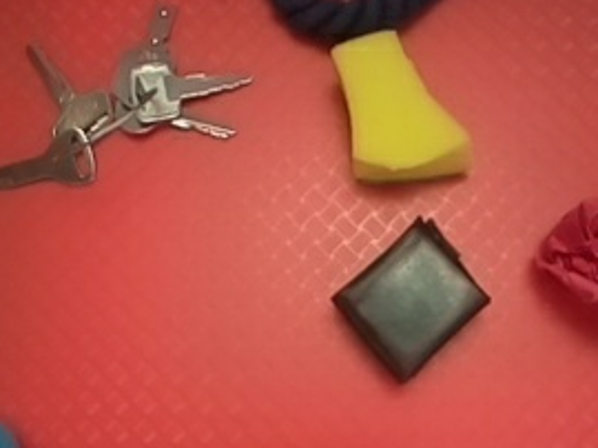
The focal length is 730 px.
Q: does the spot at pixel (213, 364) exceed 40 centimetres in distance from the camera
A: No.
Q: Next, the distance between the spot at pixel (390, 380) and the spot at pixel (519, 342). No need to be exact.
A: 6 centimetres.
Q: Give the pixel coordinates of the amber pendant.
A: No amber pendant in view.
